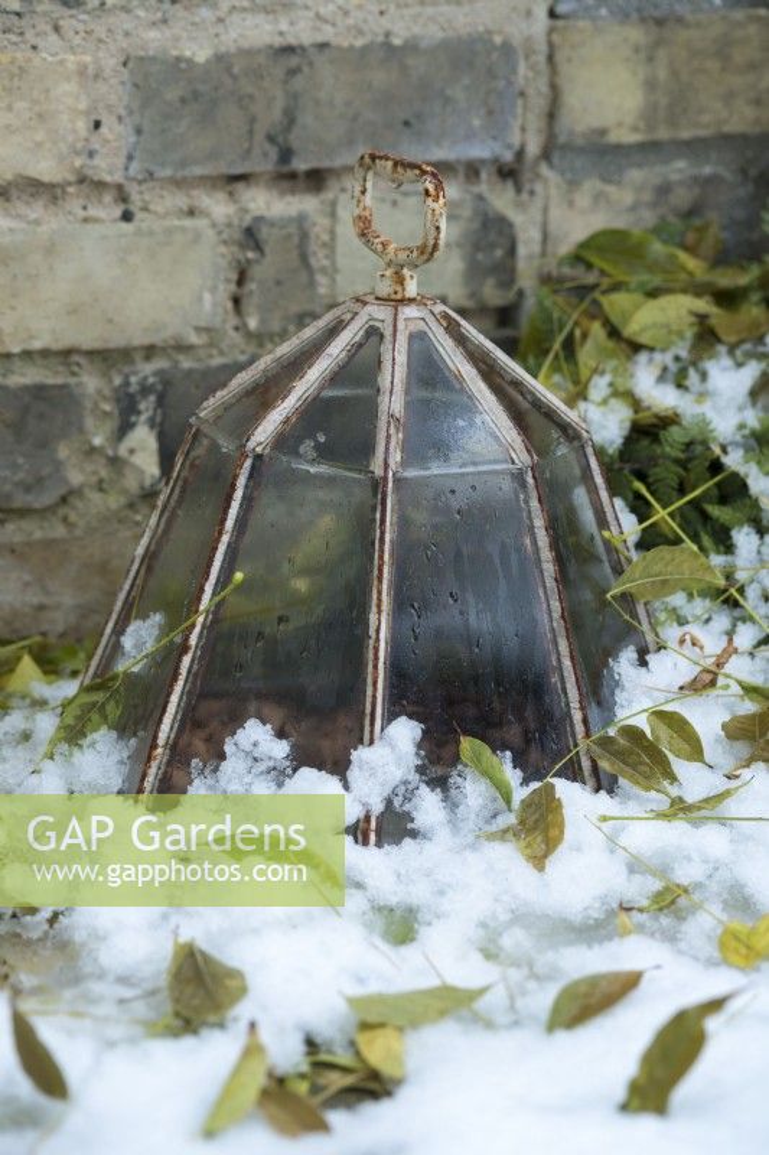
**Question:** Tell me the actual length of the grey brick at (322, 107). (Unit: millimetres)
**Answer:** approximately 245 millimetres

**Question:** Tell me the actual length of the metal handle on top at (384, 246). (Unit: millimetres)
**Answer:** approximately 78 millimetres

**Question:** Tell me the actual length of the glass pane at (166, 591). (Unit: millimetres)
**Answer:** approximately 198 millimetres

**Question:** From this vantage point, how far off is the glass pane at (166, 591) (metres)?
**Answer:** approximately 1.228 metres

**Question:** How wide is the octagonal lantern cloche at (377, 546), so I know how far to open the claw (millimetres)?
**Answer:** approximately 288 millimetres

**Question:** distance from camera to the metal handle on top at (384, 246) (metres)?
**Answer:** approximately 1.203 metres

